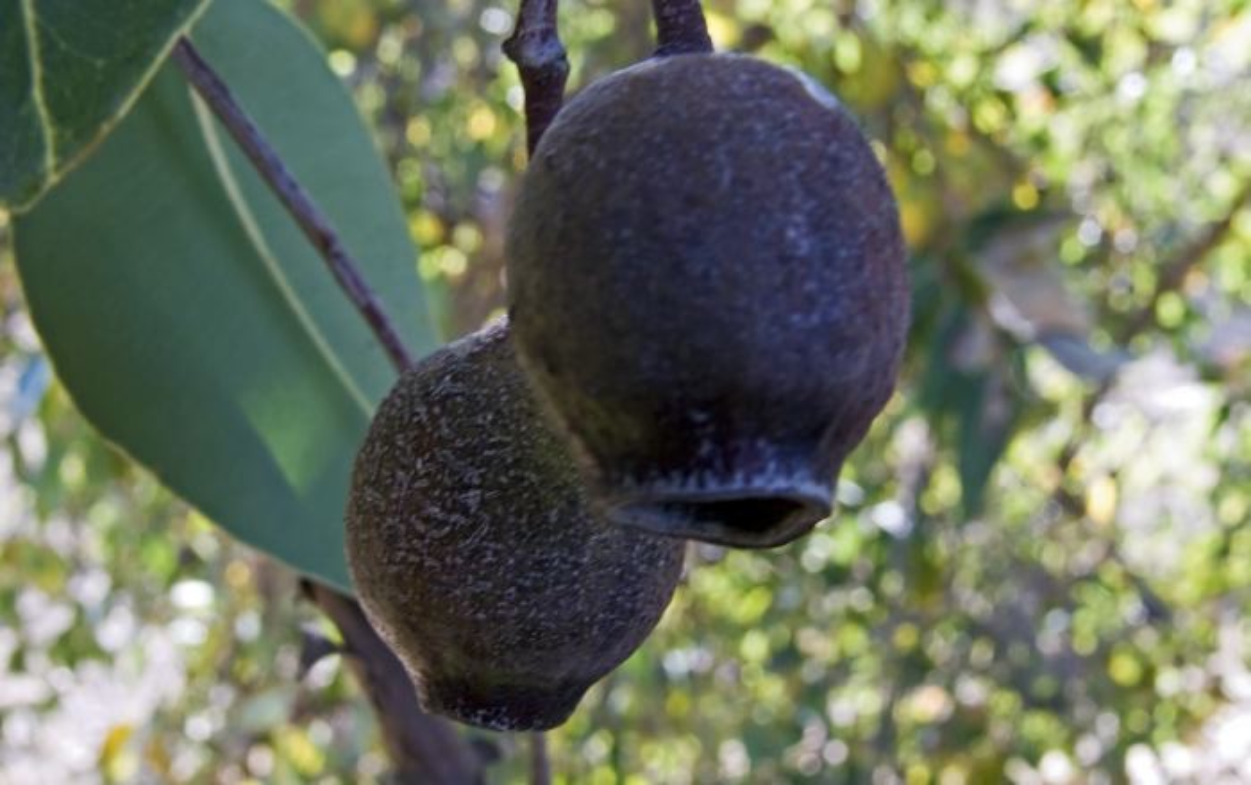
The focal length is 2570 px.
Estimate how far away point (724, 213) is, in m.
0.182
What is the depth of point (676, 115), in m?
0.188
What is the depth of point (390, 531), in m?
0.212
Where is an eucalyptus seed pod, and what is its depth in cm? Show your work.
Position in the image: (708, 295)
Edges: (687, 56), (733, 542)
Size in pixels = √((733 − 687)² + (542 − 56)²) = 488 px
True size ≈ 3.5 cm
Distance = focal length × true size ÷ size in pixels = 2570 × 3.5 ÷ 488 = 18.4 cm
